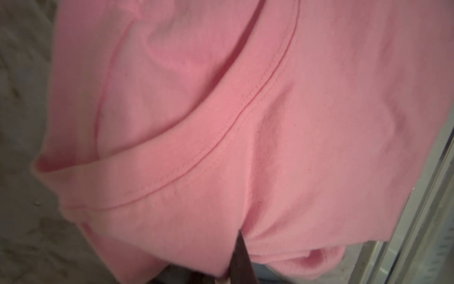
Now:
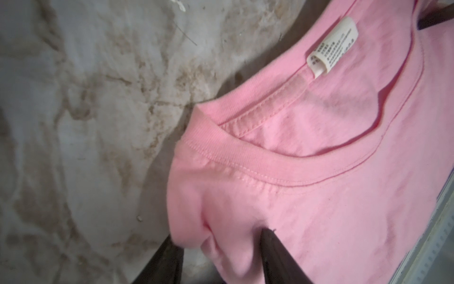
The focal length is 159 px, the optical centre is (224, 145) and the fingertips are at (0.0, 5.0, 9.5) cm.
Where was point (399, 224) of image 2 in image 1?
[407, 98]
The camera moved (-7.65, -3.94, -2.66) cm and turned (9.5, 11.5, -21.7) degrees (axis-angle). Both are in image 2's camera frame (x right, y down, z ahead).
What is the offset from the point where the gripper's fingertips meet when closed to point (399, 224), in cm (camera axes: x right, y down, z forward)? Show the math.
Same point in image 1: (407, 98)
Lens distortion: small
Corrected for the turn = (407, 98) rotated by (-9.5, -11.5, 21.7) degrees = (345, 183)
Shift in x = 345 − 399 = -54 px
Pixels from centre = 345 − 224 = 121 px
Depth = (focal length × move right − pixels from centre × move ahead) / shift = (159 × (-7.65) − 121 × (-2.66)) / (-54) = (-1216.35 − (-321.86)) / (-54) = -894.49 / (-54) = 16.6 cm
Right of the camera ≈ 18.4 cm
Down from the camera ≈ 7.7 cm
Offset = (right, down, depth) − fingertips = (18.4, 7.7, 16.6) − (0.0, 5.0, 9.5) = (18.4, 2.7, 7.1) cm
Would closing now pinch that exact spot? no
